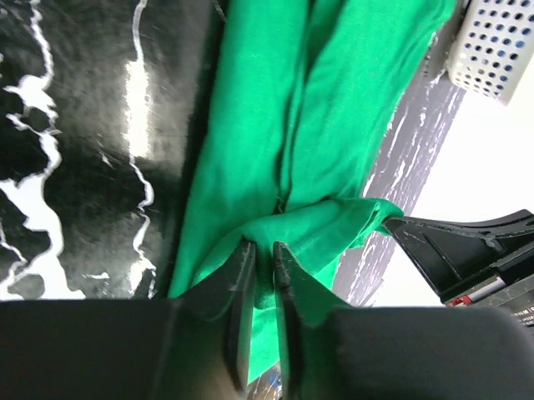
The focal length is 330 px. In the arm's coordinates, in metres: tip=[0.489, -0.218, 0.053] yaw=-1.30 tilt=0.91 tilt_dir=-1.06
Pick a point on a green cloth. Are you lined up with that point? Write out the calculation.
Green cloth: pixel (314, 72)
Spot straight below the gripper: (223, 220)
Error right in the image ≈ 0.065 m
Error up in the image ≈ 0.058 m
Image right, in the arm's axes = (cos(yaw), sin(yaw)) = (cos(-1.30), sin(-1.30)) = (0.267, -0.964)
Image up, in the arm's axes = (-sin(yaw), cos(yaw)) = (0.964, 0.267)
Move = error right · image right + error up · image up = 0.065 · (0.267, -0.964) + 0.058 · (0.964, 0.267) = (0.073, -0.047) m
Target = tip + move = (0.489, -0.218) + (0.073, -0.047) = (0.562, -0.265) m
Distance to move = √(0.073² + (-0.047)²) = 0.087 m
Lined up (within 0.02 m)? 0.087 ≥ 0.02, so no
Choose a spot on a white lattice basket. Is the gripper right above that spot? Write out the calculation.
White lattice basket: pixel (490, 62)
Spot straight below the gripper: (223, 220)
Error right in the image ≈ 0.361 m
Error up in the image ≈ 0.011 m
Image right, in the arm's axes = (cos(yaw), sin(yaw)) = (cos(-1.30), sin(-1.30)) = (0.267, -0.964)
Image up, in the arm's axes = (-sin(yaw), cos(yaw)) = (0.964, 0.267)
Move = error right · image right + error up · image up = 0.361 · (0.267, -0.964) + 0.011 · (0.964, 0.267) = (0.107, -0.345) m
Target = tip + move = (0.489, -0.218) + (0.107, -0.345) = (0.596, -0.563) m
Distance to move = √(0.107² + (-0.345)²) = 0.361 m
Lined up (within 0.02 m)? 0.361 ≥ 0.02, so no
